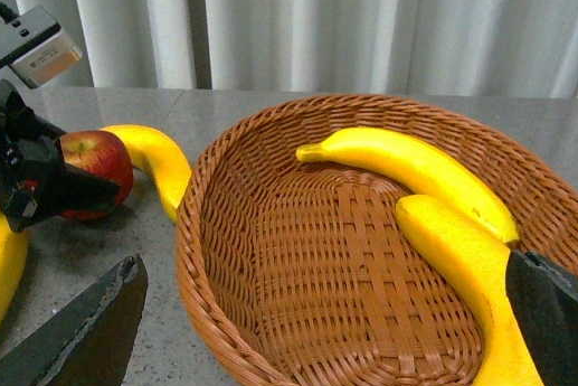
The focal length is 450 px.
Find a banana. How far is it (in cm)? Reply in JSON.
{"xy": [404, 158], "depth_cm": 37.7}
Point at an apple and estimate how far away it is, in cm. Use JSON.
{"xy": [95, 150], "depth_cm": 34.9}
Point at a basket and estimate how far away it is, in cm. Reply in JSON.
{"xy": [310, 298], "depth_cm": 28.5}
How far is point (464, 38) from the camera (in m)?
0.61
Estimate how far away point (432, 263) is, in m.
0.30
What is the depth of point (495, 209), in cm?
31.0
